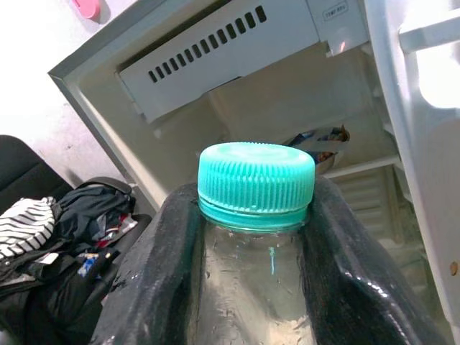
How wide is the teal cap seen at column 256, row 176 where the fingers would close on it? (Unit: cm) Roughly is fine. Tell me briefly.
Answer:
The physical width of the teal cap seen at column 256, row 176 comes out to 3cm.
